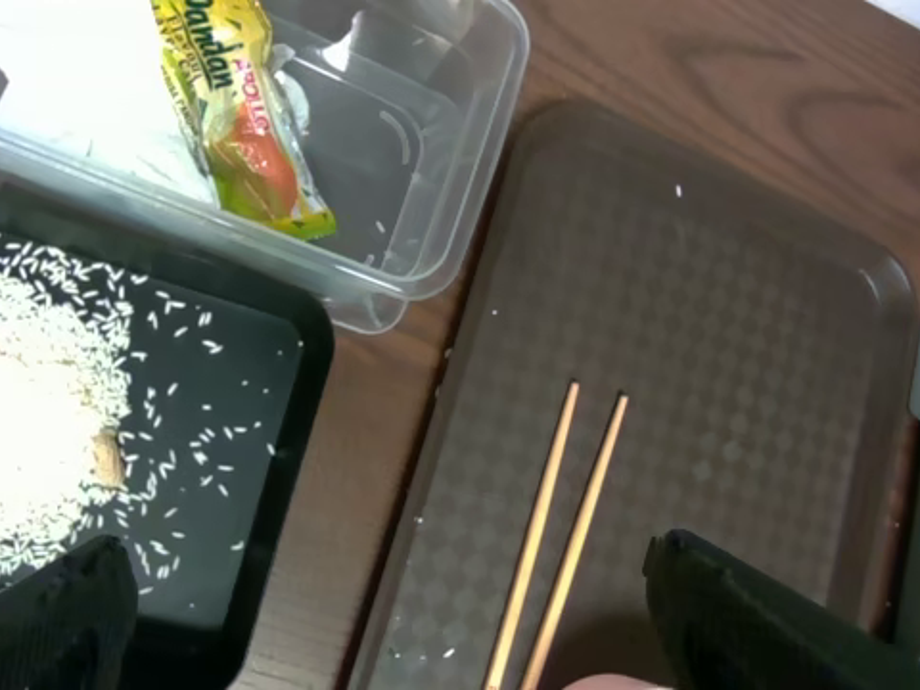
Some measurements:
Query: Shift needed to aim at the napkin located at x=73, y=77, excluding any forward motion?
A) right 13.7 centimeters; up 5.9 centimeters B) right 13.7 centimeters; down 5.9 centimeters C) left 13.7 centimeters; up 5.9 centimeters D) left 13.7 centimeters; down 5.9 centimeters
Result: C) left 13.7 centimeters; up 5.9 centimeters
Query: How far would my fingertips travel in a straight line to get to the black tray located at x=286, y=460?
A) 22.3 centimeters B) 42.1 centimeters C) 6.2 centimeters D) 11.8 centimeters
Result: A) 22.3 centimeters
Query: How far forward until the jaws are level with the napkin located at x=73, y=77?
A) 34.1 centimeters B) 22.4 centimeters C) 52.1 centimeters
Result: B) 22.4 centimeters
